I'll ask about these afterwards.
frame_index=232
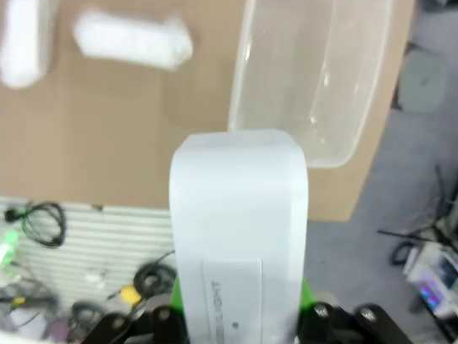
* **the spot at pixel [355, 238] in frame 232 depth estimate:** 1942 millimeters.
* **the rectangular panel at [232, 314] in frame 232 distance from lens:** 104 millimeters.
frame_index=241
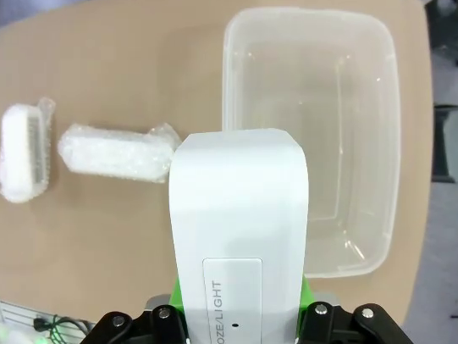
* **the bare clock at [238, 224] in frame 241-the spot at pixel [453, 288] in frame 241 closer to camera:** The bare clock at [238, 224] in frame 241.
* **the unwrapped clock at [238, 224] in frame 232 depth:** 94 millimeters.
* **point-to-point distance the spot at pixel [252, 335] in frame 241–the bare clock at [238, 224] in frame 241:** 49 millimeters.
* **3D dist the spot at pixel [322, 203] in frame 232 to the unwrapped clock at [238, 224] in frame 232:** 591 millimeters.
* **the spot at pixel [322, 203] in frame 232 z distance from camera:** 648 millimeters.
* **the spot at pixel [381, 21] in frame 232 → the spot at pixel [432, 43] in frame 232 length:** 1439 millimeters.
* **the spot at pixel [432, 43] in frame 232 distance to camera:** 1376 millimeters.
